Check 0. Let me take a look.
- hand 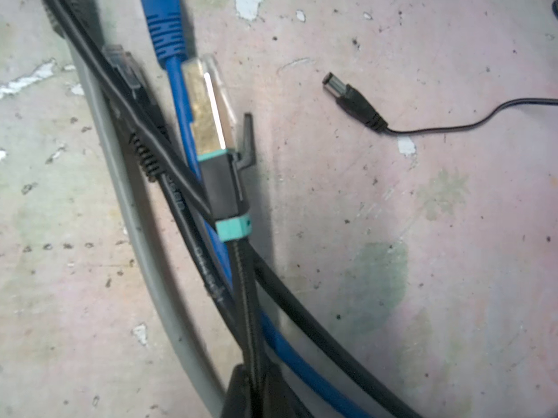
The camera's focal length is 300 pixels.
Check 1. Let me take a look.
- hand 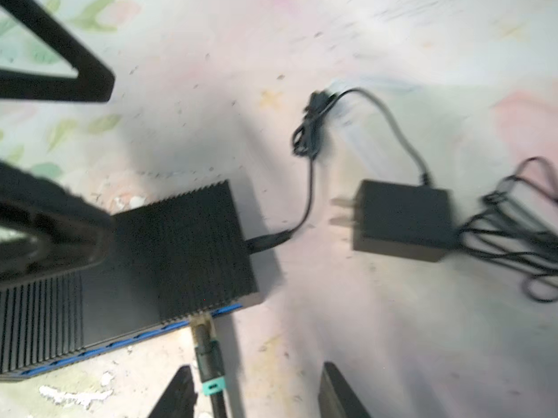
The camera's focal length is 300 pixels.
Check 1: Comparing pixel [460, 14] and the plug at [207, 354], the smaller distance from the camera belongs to the plug at [207, 354].
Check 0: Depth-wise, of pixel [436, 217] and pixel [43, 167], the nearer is pixel [43, 167].
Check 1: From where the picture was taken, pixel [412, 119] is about 9.3 inches away.
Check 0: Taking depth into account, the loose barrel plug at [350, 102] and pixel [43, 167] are 4.7 inches apart.
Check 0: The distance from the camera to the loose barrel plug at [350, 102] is 5.3 inches.
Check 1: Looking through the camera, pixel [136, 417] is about 5.9 inches away.
